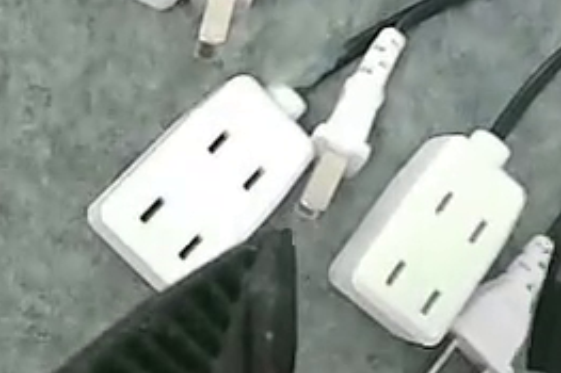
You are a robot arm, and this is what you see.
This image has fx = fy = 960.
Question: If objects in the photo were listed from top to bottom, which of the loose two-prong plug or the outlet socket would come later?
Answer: the loose two-prong plug

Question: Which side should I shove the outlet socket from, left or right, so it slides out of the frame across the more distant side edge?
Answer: right

